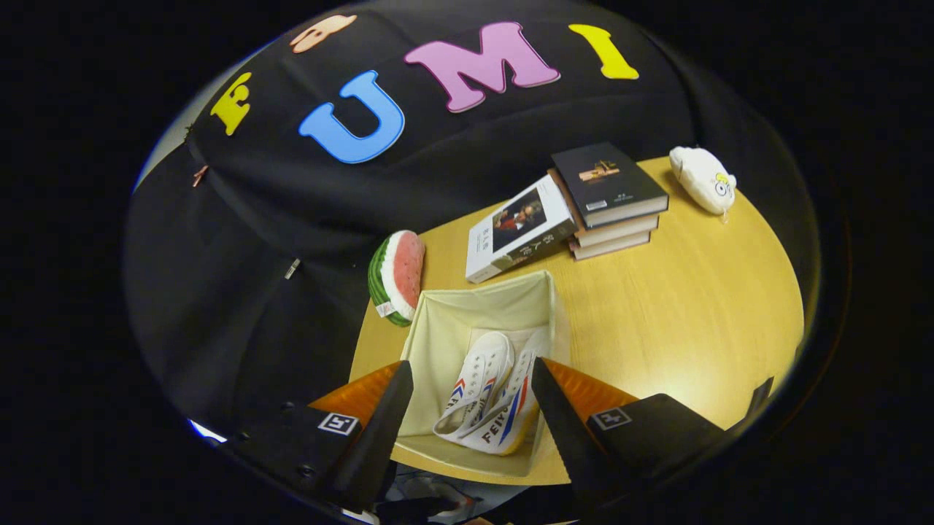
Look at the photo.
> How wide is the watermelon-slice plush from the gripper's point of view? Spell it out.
one hundred thirty-nine millimetres
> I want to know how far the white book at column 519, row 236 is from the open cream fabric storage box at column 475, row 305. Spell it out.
one hundred eighty-seven millimetres
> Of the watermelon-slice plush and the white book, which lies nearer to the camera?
the white book
